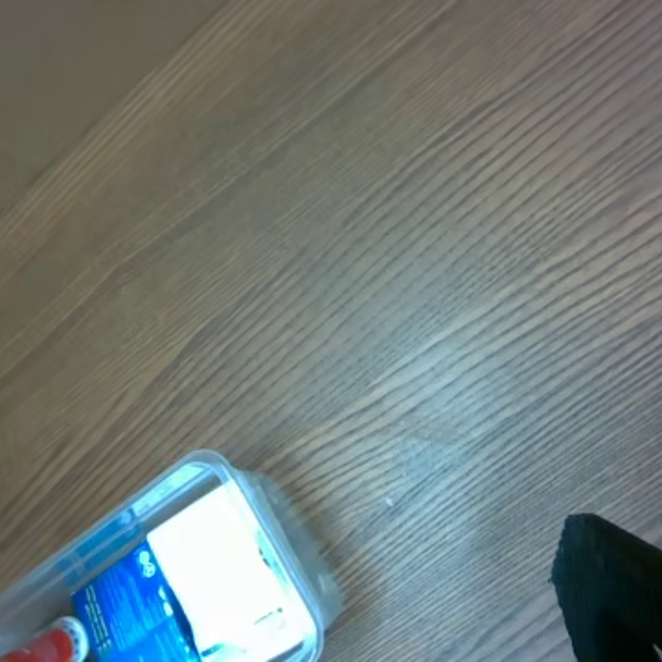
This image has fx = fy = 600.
Query: How far does the container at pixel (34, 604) sit from the gripper fingertips? Round it.
Result: Approximately 42 cm.
